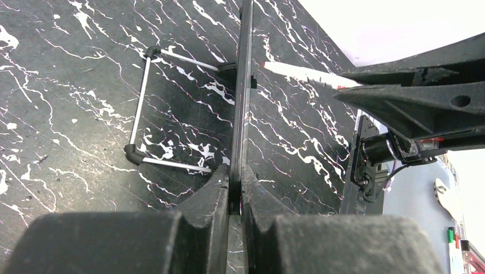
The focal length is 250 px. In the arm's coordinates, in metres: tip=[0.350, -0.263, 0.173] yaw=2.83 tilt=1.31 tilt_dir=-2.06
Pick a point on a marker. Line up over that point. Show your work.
Marker: at (305, 74)
Going straight down, the gripper lands at: (153, 199)
Error right in the image ~ 0.056 m
Error up in the image ~ 0.082 m
Image right, in the arm's axes = (cos(yaw), sin(yaw)) = (cos(2.83), sin(2.83)) = (-0.952, 0.307)
Image up, in the arm's axes = (-sin(yaw), cos(yaw)) = (-0.307, -0.952)
Move = error right * image right + error up * image up = 0.056 * (-0.952, 0.307) + 0.082 * (-0.307, -0.952) = (-0.078, -0.061) m
New position = tip + move = (0.350, -0.263) + (-0.078, -0.061) = (0.272, -0.324) m
Distance to move = sqrt((-0.078)**2 + (-0.061)**2) = 0.099 m
Lined up before moving (within 0.02 m)? 0.099 >= 0.02, so no
